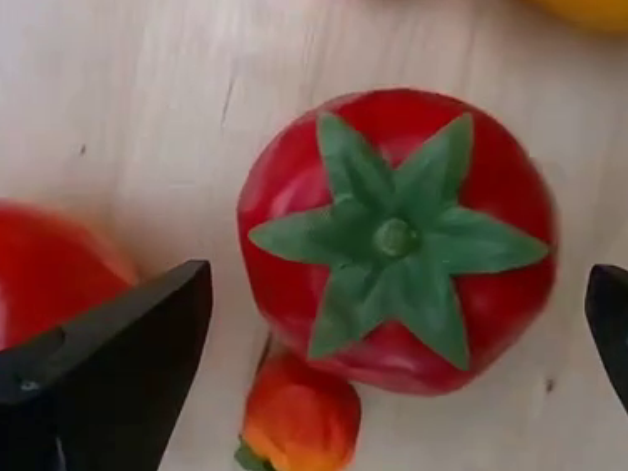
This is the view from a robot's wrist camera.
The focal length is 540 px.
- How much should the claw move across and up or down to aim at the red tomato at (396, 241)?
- 0.0 centimetres to the right, 1.8 centimetres up.
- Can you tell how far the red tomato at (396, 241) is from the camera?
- 8.9 centimetres.
